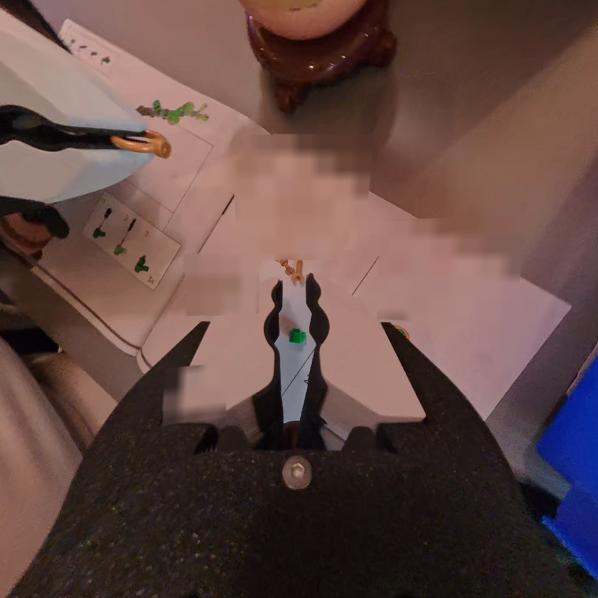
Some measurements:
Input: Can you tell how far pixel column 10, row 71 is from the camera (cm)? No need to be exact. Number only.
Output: 7
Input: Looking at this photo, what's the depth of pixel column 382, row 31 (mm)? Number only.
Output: 133
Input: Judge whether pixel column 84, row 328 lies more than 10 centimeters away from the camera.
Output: Yes.
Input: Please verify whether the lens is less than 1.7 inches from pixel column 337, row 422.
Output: No.
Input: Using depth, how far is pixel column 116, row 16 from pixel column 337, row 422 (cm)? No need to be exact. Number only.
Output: 31
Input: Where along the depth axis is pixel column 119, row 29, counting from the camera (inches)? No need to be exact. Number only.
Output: 7
